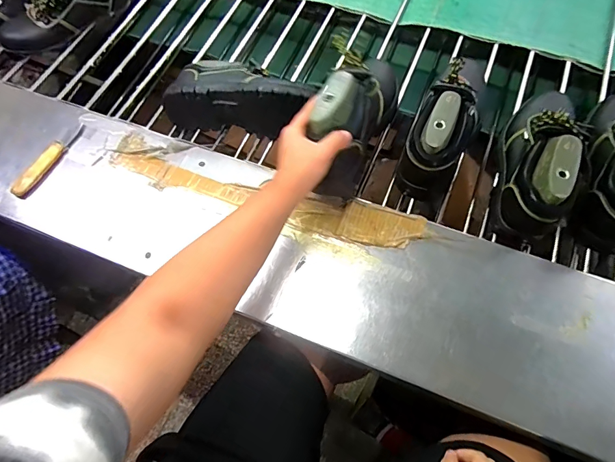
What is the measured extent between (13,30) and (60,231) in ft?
1.658

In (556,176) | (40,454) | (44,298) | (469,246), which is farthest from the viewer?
(44,298)

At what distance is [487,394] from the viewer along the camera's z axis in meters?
0.529

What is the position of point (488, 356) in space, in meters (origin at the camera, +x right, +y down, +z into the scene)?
(0.249, 0.172, 0.550)

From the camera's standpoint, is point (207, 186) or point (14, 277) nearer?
point (207, 186)

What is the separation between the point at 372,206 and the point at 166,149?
377 millimetres

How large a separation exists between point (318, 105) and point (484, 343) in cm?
40.0

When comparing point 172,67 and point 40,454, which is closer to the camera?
point 40,454

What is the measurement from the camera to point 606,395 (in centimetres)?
52.2

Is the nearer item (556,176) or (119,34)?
(556,176)

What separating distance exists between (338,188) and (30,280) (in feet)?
2.413

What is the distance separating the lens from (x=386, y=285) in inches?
23.20

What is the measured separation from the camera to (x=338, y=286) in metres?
0.597

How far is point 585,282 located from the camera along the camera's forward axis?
580 mm

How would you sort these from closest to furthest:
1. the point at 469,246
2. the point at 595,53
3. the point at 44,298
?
the point at 469,246
the point at 595,53
the point at 44,298

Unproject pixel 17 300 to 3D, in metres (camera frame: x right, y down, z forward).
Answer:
(-0.615, 0.147, 0.850)

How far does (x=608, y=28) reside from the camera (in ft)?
2.848

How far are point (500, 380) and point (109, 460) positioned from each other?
477mm

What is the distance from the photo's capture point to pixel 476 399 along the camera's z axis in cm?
52.7

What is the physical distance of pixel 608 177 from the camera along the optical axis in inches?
23.23

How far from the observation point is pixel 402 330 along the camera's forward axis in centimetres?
56.3

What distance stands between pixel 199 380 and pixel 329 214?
0.406m

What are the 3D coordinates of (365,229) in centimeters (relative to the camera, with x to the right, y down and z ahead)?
(9.0, -0.3, 62.3)
